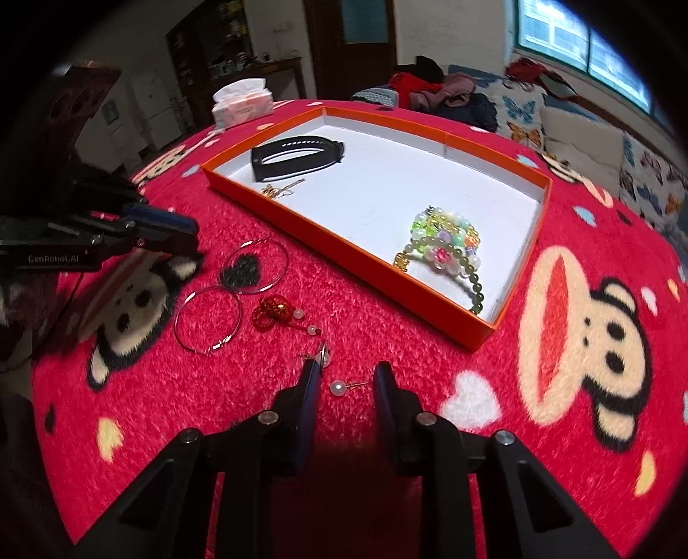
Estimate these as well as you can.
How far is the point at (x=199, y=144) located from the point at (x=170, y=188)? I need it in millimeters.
169 millimeters
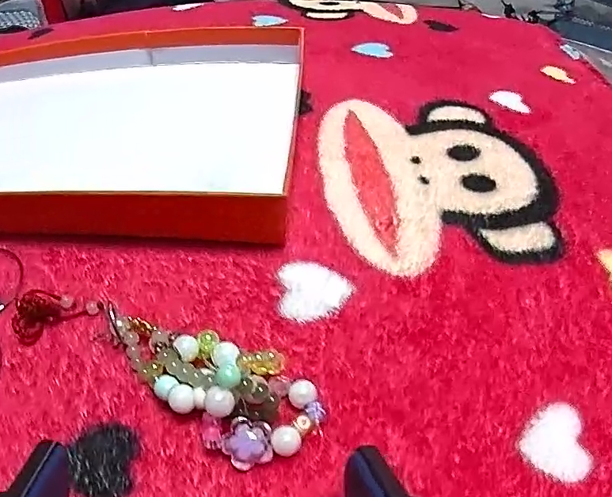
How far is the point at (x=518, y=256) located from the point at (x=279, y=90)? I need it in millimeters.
187 millimeters
